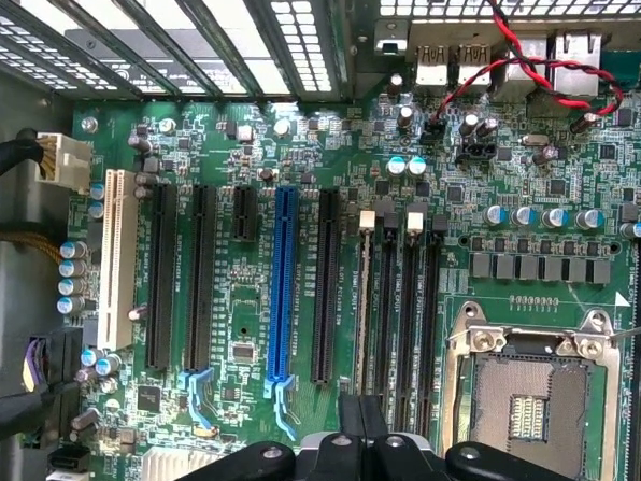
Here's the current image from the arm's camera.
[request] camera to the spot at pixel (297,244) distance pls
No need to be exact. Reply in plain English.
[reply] That's 205 mm.
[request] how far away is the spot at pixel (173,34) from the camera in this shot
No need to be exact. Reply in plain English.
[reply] It's roughly 151 mm from the lens.
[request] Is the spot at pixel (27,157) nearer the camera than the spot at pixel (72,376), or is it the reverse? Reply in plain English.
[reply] Should be the spot at pixel (27,157).
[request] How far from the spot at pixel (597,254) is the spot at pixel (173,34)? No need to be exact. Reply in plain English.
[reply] My estimate is 197 mm.
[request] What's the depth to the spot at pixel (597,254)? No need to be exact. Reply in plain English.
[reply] Its depth is about 188 mm.
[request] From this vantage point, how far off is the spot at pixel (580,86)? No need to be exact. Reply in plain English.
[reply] Its depth is about 164 mm.
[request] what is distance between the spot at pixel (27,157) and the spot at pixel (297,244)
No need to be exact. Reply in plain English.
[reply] roughly 117 mm
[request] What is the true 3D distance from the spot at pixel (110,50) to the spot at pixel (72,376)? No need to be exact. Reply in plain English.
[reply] It's about 152 mm.
